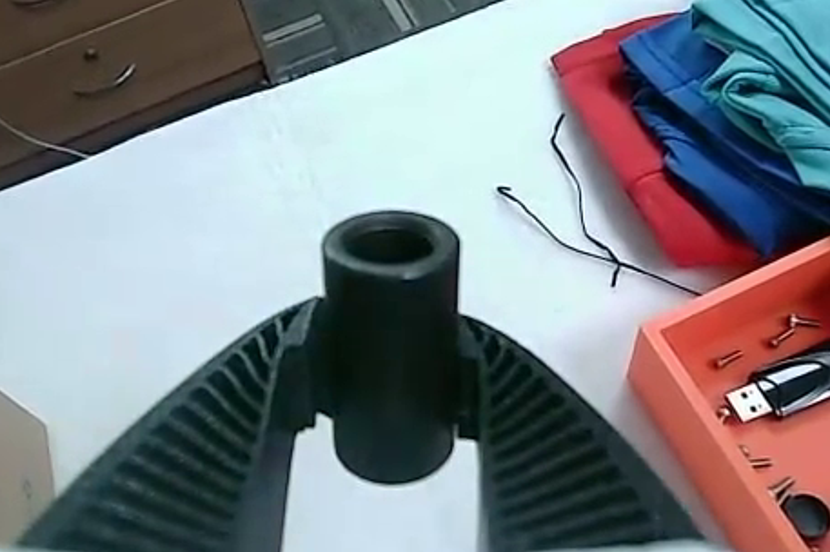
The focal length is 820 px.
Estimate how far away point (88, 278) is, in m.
0.40
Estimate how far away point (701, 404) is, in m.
0.28
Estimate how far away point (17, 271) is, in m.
0.40
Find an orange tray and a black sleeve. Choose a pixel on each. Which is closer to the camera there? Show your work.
Orange tray: pixel (736, 324), depth ≈ 32.1 cm
Black sleeve: pixel (389, 324), depth ≈ 12.6 cm
Comparison: 12.6 < 32.1
Answer: black sleeve
